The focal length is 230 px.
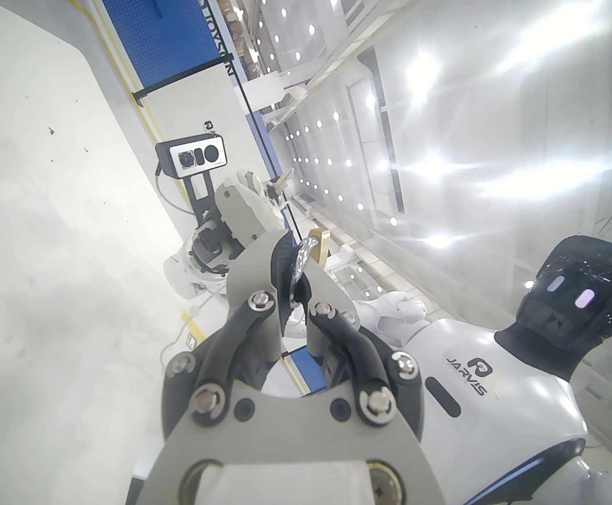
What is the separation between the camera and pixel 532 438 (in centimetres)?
28.4

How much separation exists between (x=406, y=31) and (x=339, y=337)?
17.665ft

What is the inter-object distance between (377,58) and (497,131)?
8.433ft

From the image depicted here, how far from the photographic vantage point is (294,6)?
15.242ft

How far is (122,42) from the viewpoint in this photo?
2.03m

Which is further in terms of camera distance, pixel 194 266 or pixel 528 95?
pixel 528 95

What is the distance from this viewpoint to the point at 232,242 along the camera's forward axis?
21.0 cm

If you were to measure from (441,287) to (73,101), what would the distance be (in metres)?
6.29

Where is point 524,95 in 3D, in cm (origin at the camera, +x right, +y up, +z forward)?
(309.0, 212.9, 278.2)

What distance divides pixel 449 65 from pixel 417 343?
4.71 metres

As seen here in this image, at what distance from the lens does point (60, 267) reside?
0.26 metres

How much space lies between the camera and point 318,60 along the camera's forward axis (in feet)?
15.99

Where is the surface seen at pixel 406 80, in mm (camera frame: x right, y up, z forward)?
(1954, 3066, 3919)

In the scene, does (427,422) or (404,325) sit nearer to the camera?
(427,422)

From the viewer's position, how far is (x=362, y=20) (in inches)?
142.83

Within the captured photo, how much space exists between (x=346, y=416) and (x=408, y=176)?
18.051ft

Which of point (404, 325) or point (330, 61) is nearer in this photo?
point (404, 325)

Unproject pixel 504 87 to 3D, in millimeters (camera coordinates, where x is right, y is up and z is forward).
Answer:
(2920, 2309, 2917)

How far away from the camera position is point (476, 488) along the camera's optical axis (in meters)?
0.29

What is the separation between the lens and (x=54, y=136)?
31.2 cm

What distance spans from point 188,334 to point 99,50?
293.6 centimetres

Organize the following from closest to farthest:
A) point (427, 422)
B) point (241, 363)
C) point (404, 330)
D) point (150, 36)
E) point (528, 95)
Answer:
point (241, 363), point (427, 422), point (404, 330), point (150, 36), point (528, 95)

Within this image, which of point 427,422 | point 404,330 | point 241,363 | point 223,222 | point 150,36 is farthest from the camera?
point 150,36
